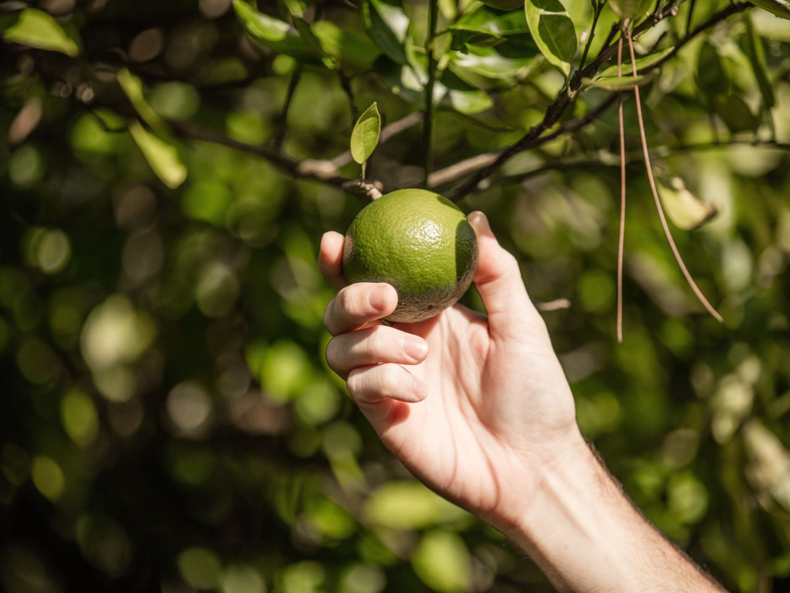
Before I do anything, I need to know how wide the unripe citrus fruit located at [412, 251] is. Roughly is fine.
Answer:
6 cm
